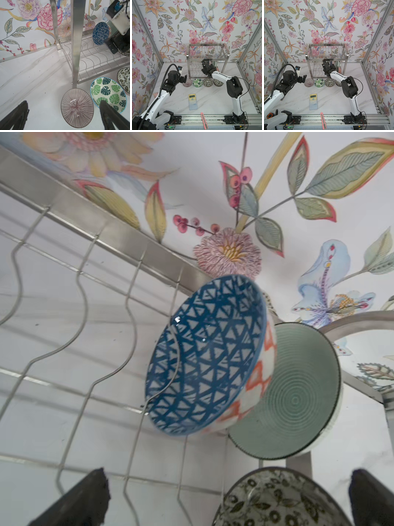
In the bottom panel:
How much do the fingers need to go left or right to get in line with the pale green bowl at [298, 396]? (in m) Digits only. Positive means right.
+0.061
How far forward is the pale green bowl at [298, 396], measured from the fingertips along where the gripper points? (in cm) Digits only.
10.0
